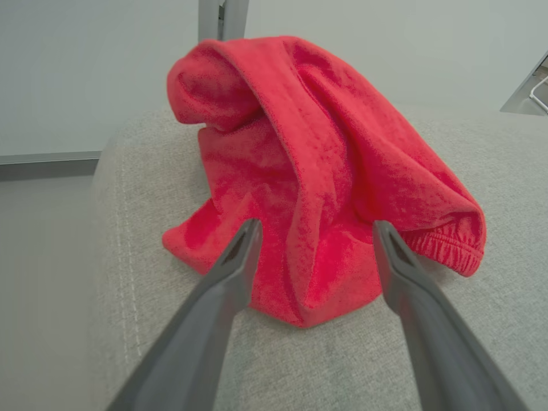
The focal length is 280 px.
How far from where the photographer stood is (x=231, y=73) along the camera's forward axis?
128mm

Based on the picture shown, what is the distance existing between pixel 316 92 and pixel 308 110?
0.015 meters

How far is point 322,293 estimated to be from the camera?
13.1cm

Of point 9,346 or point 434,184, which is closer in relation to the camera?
point 434,184

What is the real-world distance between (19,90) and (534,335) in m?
0.702

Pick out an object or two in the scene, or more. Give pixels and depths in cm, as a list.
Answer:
- plain red clothing (313,171): 11.4 cm
- grey seat (540,256): 21.3 cm

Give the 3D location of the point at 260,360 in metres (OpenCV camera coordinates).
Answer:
(-0.006, 0.078, 0.142)

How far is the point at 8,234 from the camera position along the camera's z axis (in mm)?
523

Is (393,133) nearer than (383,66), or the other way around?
(393,133)

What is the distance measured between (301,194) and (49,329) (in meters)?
0.507

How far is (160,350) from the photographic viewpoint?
63 millimetres

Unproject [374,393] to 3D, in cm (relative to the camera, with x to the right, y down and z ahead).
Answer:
(5.0, 9.4, 13.4)

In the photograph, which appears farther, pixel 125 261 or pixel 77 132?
pixel 77 132

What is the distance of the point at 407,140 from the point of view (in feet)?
0.456

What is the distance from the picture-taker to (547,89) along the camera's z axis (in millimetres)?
1991

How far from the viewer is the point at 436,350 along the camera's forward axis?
0.193 feet

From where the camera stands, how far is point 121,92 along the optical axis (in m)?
0.520

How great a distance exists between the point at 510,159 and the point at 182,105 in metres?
0.389
